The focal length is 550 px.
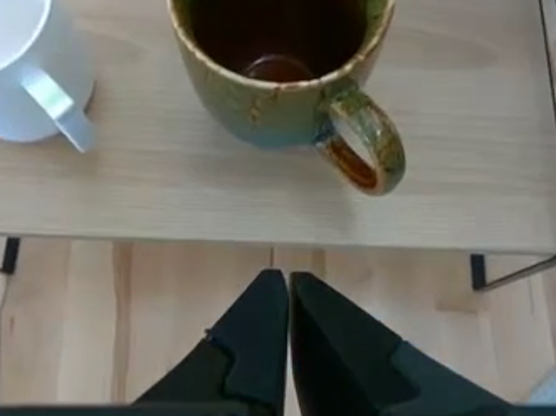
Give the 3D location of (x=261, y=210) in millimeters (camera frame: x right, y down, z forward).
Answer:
(-11, 1, 342)

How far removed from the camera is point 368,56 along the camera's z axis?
23.0 centimetres

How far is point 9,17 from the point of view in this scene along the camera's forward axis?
0.264m

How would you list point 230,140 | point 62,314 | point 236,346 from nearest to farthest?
1. point 236,346
2. point 230,140
3. point 62,314

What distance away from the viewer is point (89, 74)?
12.63 inches

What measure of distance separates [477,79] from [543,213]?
9.3 cm

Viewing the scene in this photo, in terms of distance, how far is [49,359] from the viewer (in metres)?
0.466

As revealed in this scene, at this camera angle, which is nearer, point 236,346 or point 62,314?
point 236,346

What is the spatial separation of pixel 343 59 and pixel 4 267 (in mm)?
361

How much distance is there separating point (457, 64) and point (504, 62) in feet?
0.096

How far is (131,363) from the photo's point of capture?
471 mm

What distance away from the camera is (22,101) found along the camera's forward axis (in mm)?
278

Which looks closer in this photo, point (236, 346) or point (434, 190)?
point (236, 346)

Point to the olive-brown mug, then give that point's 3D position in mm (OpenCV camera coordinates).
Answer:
[276,17], at (-1, -109, 310)

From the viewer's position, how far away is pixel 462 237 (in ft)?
1.087

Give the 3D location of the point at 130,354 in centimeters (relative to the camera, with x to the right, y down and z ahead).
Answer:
(-13.1, 12.9, 47.3)

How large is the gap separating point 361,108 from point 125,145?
0.582 ft

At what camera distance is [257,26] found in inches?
12.31
